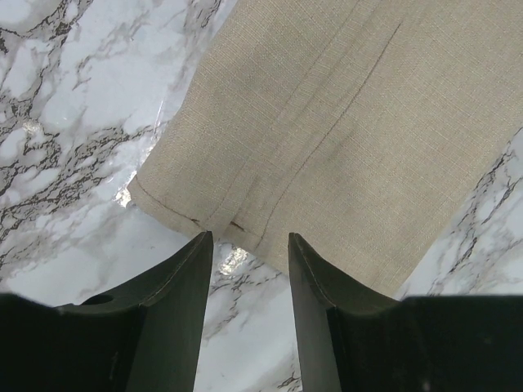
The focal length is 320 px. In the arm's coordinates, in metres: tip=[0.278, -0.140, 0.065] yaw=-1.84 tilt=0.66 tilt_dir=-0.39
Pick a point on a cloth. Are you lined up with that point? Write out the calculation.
Cloth: at (340, 122)
Spot straight below the gripper: (246, 217)
Offset right in the image: about 0.054 m
Offset up in the image: about 0.053 m
Image right, in the arm's axes = (cos(yaw), sin(yaw)) = (cos(-1.84), sin(-1.84)) = (-0.266, -0.964)
Image up, in the arm's axes = (-sin(yaw), cos(yaw)) = (0.964, -0.266)
Move = offset right * image right + offset up * image up = 0.054 * (-0.266, -0.964) + 0.053 * (0.964, -0.266) = (0.037, -0.066) m
Target = tip + move = (0.278, -0.140) + (0.037, -0.066) = (0.315, -0.206) m
Length of the move = sqrt(0.037^2 + (-0.066)^2) = 0.076 m
Lined up (within 0.02 m)? 0.076 >= 0.02, so no
